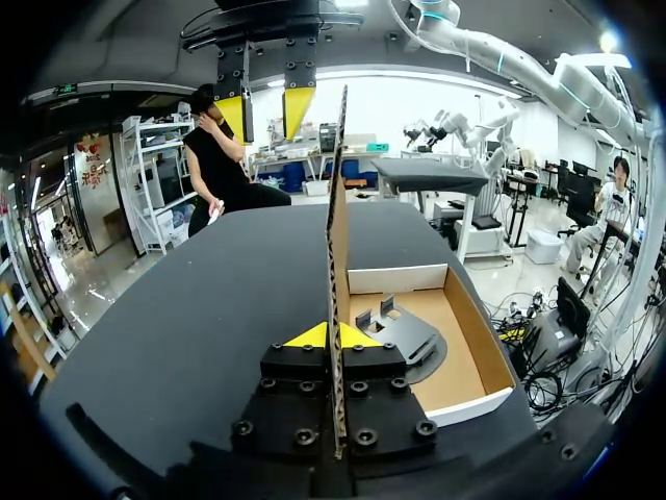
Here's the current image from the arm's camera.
estimated depth of pixel (373, 244): 0.424 meters
line length pixel (436, 270) to pixel (256, 311): 0.247 meters
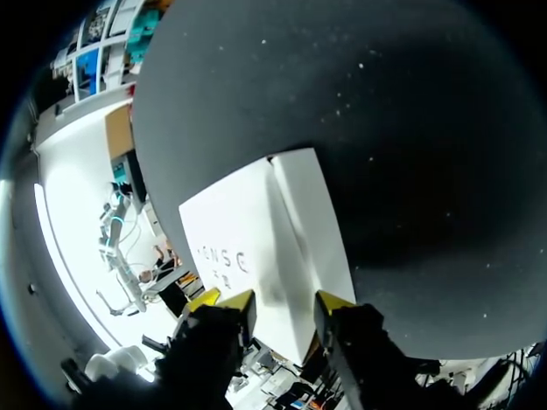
estimated depth of the white box at (263, 243): 0.113 meters
line length the white box at (263, 243) to pixel (279, 112): 0.094 meters
